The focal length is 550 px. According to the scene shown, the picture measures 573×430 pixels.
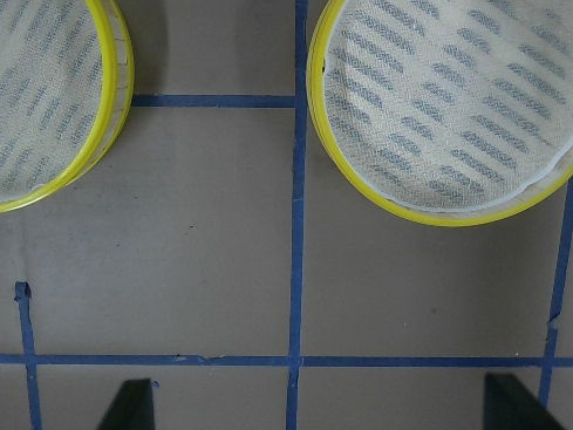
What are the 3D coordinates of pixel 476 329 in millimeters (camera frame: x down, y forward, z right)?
(105, 511, 175)

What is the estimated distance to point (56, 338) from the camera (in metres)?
0.503

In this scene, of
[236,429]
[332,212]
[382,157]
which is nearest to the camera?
[382,157]

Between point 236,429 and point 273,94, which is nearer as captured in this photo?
point 273,94

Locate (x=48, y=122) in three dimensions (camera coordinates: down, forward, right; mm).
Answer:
(-73, 424, -188)

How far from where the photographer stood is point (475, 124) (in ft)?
1.438

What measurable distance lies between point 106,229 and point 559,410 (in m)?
0.458

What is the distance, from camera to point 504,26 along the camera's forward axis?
0.420 meters

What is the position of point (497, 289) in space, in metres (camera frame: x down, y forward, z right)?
(0.068, 0.501, 0.191)

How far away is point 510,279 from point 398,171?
0.154 metres

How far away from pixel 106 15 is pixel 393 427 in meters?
0.442

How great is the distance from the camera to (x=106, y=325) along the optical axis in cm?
50.1

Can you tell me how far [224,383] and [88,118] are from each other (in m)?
0.271

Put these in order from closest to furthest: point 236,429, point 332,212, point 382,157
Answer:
point 382,157 → point 332,212 → point 236,429

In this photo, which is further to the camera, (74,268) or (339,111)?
(74,268)

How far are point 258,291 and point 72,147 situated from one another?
0.662ft

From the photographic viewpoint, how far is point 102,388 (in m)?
0.517

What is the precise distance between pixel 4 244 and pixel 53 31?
0.640 feet

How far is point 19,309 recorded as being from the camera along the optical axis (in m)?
0.495

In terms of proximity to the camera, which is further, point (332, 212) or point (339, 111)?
point (332, 212)

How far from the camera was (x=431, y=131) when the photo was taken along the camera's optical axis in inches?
17.27

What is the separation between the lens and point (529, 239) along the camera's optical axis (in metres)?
0.490

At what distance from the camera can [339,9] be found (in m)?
0.399
